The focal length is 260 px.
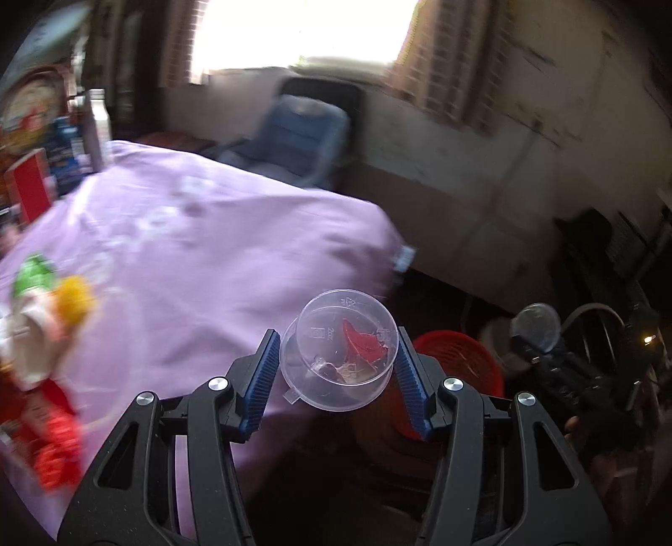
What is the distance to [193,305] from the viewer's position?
0.205 metres

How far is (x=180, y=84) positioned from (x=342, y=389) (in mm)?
1451

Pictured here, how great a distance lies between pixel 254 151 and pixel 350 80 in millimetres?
510

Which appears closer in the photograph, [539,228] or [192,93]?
[539,228]

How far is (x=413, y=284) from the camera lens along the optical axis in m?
1.307

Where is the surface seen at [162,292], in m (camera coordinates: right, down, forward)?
(-0.168, 0.023, 0.208)

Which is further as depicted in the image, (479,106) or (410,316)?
(410,316)

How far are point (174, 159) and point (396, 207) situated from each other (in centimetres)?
90.3

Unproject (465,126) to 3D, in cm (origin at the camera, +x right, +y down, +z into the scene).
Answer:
(47.2, -52.2, 76.0)

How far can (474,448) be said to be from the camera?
0.153ft

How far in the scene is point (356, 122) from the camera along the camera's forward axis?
0.861m

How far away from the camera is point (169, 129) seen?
4.374 feet

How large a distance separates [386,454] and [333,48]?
4.300ft

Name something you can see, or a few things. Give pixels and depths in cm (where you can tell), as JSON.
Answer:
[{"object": "bottle", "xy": [97, 126]}, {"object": "pink-clothed table", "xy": [202, 252], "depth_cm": 25.2}, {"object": "red bin", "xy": [462, 357], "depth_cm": 44.0}, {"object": "blue chair", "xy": [294, 139], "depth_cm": 93.8}, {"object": "small clear plastic cup", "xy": [342, 349]}]

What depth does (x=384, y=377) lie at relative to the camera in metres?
0.102

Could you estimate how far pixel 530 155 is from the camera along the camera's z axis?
0.687 meters

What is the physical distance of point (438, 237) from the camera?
1.088m

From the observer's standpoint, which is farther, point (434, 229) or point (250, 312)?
point (434, 229)
